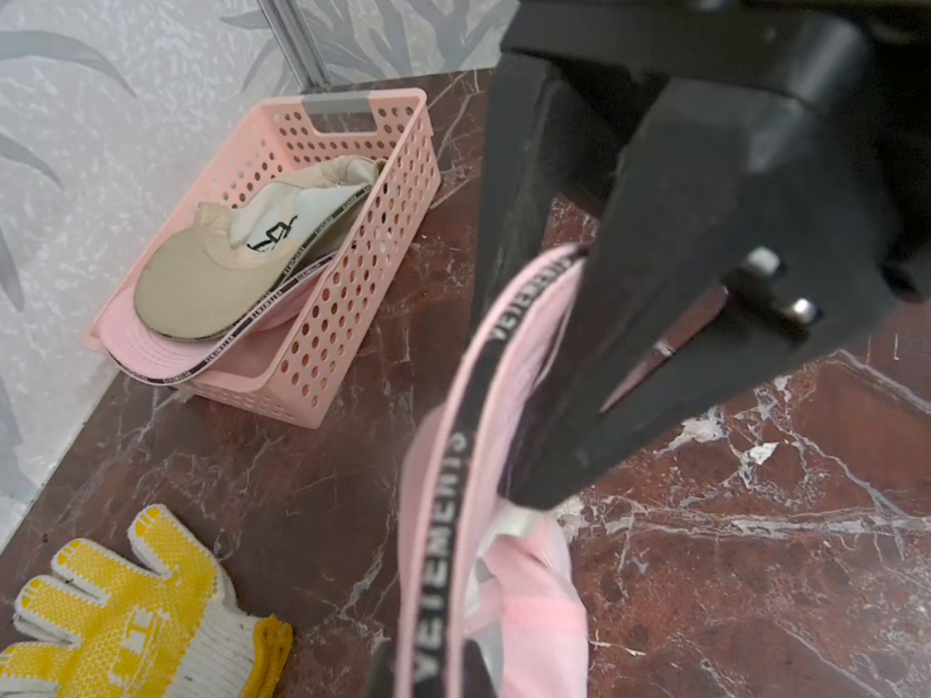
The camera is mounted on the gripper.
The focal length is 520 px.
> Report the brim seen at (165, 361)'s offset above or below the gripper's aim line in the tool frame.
69 millimetres down
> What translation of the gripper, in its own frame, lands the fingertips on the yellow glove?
178 millimetres to the left; 224 millimetres down; 155 millimetres forward
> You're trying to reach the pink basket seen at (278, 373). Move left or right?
left
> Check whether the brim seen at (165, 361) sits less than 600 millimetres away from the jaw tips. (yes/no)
yes
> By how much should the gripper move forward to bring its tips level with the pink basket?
250 millimetres
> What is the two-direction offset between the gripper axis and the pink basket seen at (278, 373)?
100 millimetres to the left; 70 millimetres down
